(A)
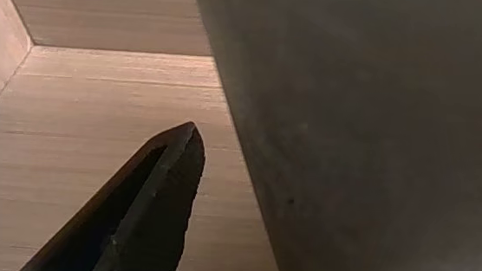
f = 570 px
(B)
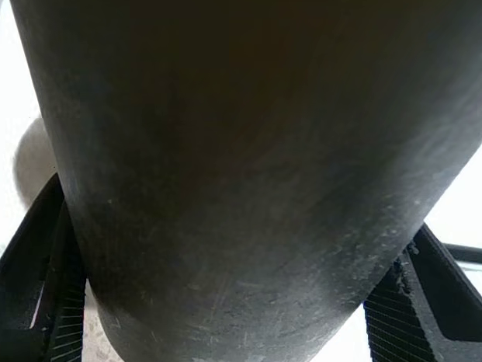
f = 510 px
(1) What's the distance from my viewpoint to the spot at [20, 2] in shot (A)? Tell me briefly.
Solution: The depth is 7.0 inches.
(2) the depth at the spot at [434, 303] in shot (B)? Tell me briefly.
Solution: I'd estimate 3.7 inches.
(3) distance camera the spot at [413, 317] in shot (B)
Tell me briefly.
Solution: Looks like 3.5 inches.
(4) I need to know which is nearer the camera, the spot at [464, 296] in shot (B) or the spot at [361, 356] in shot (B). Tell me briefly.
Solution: The spot at [464, 296] in shot (B) is nearer.
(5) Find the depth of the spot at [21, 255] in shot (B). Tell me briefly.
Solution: Roughly 3.5 inches from the viewpoint.
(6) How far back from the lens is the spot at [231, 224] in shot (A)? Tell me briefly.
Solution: Around 5.2 inches.
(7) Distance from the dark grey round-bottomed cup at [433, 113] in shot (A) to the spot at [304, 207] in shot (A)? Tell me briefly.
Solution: Approximately 1.1 inches.
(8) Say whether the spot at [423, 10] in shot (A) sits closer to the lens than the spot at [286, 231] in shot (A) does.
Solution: yes
